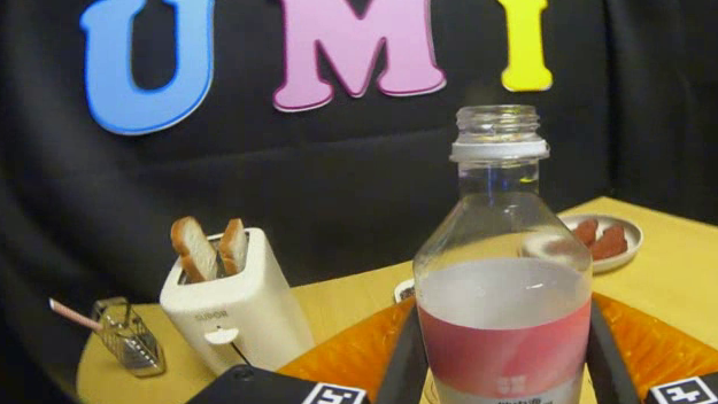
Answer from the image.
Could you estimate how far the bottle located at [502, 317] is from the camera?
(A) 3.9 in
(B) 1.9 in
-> A
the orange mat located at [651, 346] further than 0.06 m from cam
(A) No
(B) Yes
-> B
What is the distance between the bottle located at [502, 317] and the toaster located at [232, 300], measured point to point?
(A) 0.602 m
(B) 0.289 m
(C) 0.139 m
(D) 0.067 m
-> B
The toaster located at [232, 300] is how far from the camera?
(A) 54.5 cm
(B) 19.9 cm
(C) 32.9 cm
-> C
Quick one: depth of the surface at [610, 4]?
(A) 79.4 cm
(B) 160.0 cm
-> A
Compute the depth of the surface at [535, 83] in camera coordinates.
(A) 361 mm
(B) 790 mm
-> B
